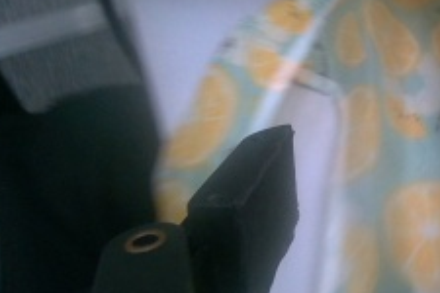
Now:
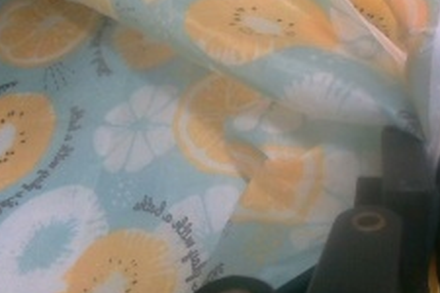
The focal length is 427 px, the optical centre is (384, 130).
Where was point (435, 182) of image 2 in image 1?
on the gripper
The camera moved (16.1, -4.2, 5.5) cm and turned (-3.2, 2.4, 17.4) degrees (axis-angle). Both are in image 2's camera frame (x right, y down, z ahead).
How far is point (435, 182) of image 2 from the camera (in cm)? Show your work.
In image 1: it moves with the camera, so can't triangulate
Estimated depth ~ 8.2 cm
